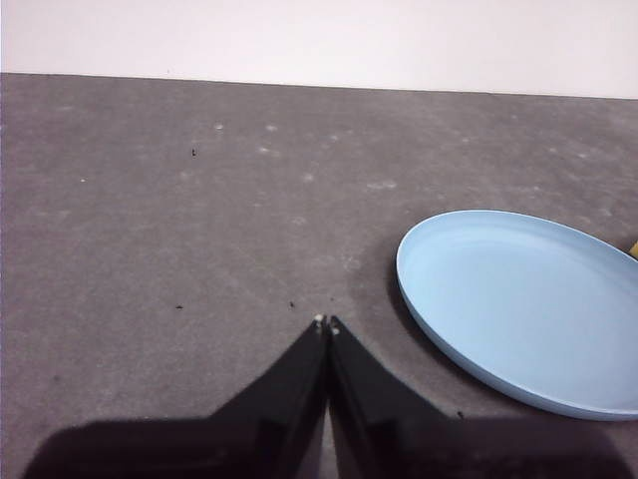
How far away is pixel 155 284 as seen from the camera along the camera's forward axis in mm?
310

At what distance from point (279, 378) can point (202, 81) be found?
70.1 cm

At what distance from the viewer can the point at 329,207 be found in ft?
1.40

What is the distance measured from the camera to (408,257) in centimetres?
34.6

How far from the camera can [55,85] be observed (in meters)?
0.62

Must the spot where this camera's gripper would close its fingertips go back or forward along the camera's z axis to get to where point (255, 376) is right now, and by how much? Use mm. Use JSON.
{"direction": "forward", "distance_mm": 123}

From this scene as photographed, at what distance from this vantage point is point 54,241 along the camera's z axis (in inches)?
13.25

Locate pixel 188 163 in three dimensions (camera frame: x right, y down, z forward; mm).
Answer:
(-143, -80, 472)

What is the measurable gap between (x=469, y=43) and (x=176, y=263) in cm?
66.6

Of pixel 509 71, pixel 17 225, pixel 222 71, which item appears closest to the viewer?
pixel 17 225

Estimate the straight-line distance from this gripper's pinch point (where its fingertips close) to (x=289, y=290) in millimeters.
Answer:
190

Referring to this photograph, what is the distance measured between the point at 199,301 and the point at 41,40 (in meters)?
0.57

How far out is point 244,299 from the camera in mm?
307

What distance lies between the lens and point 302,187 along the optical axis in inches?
17.89

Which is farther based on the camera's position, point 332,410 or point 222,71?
point 222,71

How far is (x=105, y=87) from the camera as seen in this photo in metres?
0.64

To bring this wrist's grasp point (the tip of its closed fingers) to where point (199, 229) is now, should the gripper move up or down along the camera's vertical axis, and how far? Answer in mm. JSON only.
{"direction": "up", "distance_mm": 36}

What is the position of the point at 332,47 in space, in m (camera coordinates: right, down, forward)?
(0.009, -0.311, 0.732)

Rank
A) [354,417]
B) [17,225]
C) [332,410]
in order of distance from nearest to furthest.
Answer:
1. [354,417]
2. [332,410]
3. [17,225]

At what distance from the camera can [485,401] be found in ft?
0.85

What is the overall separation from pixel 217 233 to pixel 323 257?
9.0 cm

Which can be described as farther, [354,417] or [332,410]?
[332,410]

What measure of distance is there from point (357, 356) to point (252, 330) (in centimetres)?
19.1

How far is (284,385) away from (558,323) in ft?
0.94

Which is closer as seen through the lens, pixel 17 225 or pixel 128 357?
pixel 128 357

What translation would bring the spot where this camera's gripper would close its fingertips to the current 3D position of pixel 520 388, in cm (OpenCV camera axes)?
(10.1, 5.1, 10.4)

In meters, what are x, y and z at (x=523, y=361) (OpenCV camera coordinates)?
(0.123, 0.076, 0.284)
